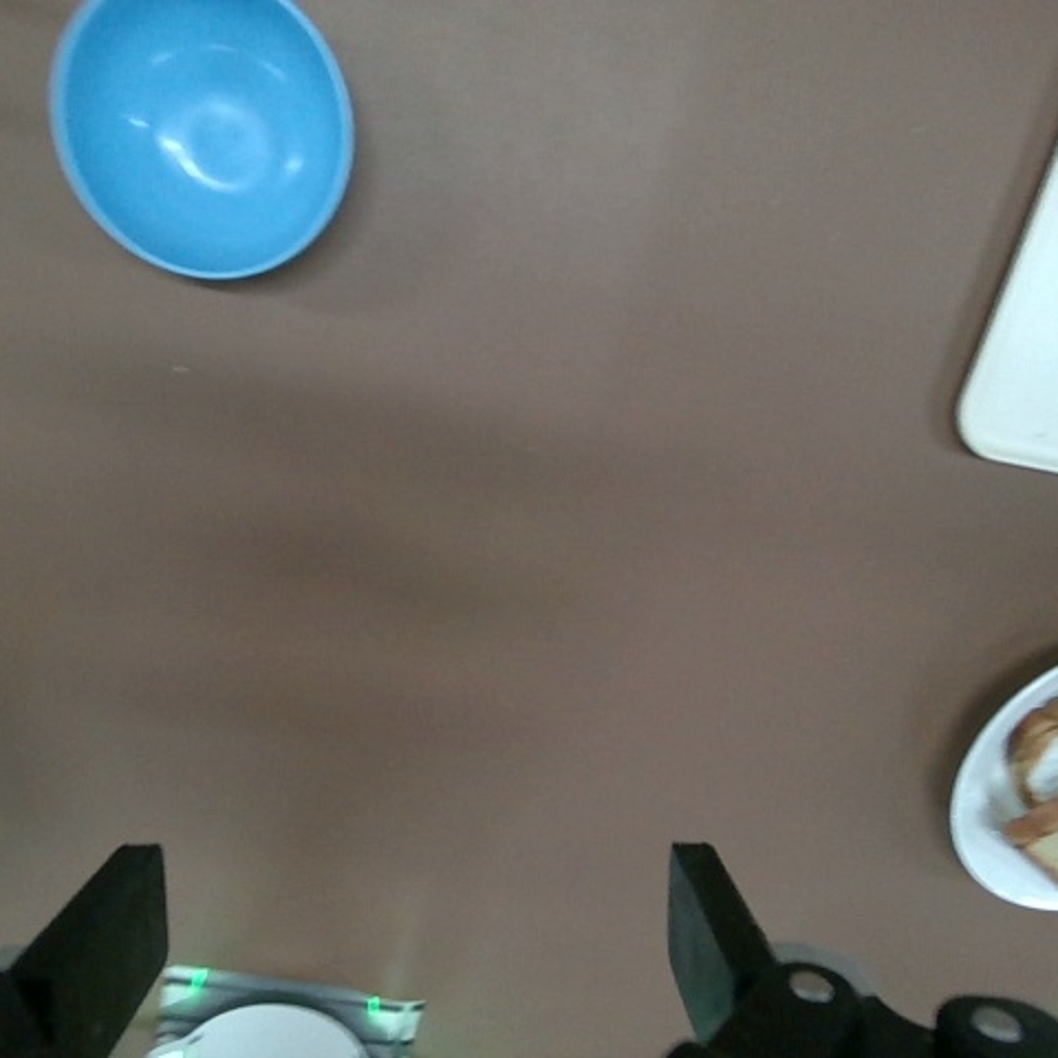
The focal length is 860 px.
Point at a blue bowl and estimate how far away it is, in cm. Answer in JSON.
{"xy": [199, 111], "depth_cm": 42.1}
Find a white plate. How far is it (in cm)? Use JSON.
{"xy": [984, 794], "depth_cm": 59.2}
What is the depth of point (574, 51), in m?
0.438
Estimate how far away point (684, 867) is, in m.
0.139
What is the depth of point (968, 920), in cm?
66.1
